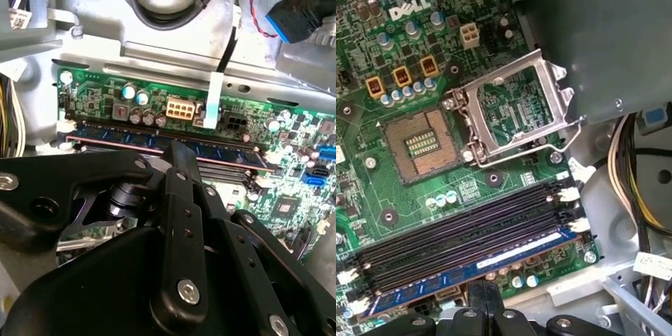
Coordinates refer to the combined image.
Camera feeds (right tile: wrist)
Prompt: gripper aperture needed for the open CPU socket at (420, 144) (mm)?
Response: 40 mm

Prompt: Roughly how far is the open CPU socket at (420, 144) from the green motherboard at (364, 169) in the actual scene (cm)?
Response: 4.1 cm

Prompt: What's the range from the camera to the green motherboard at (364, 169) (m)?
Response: 0.213 m

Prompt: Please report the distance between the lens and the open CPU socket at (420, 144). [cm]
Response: 21.0 cm

